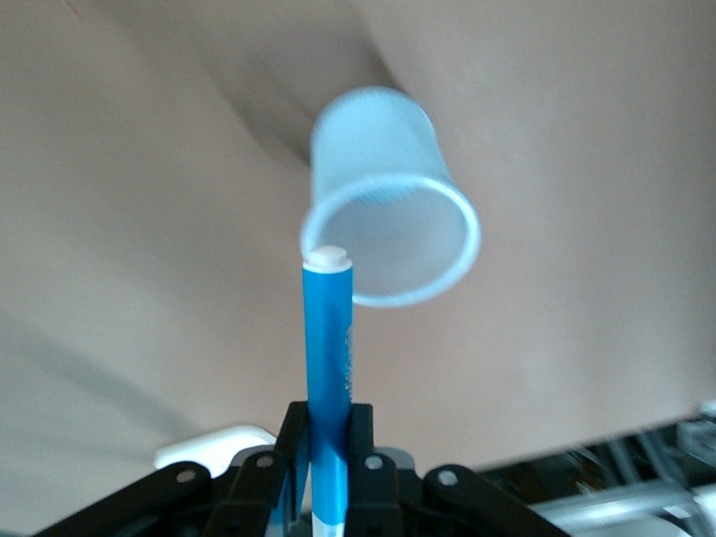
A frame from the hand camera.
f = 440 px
Checking: how far is the sky-blue marker near (329, 360) from my camera right now? [metres]
0.133
What's farther from the viewpoint: the pale blue cup near (388, 200) or the spot at (21, 349)?
spot at (21, 349)
What's the camera depth reading for the spot at (413, 26)? [metres]
0.239
What is the distance between the camera and the spot at (565, 143)? [metres]
0.298
Verify: the spot at (603, 422) has smaller depth from the camera than the spot at (492, 274). Reply YES or NO.
NO.
Between the spot at (273, 303) and the spot at (538, 160), which is further from where the shot was taken?
spot at (273, 303)
